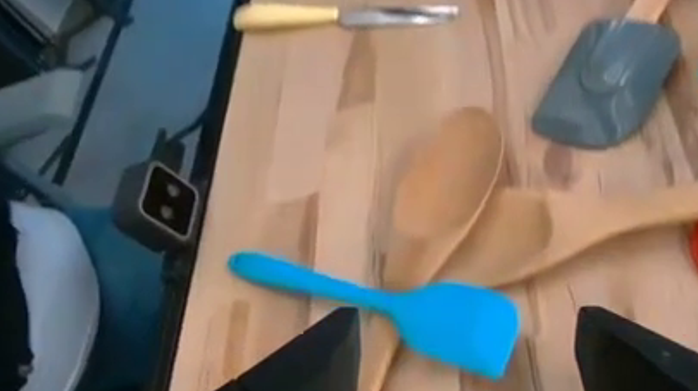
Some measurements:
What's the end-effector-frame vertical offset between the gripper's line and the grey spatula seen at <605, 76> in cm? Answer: 2.6 centimeters up
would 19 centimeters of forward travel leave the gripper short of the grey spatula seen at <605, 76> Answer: yes
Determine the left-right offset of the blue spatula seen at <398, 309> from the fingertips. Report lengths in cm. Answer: 2.5 centimeters to the left
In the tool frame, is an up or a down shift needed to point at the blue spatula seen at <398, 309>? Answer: down
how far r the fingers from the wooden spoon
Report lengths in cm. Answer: 21.6 centimeters
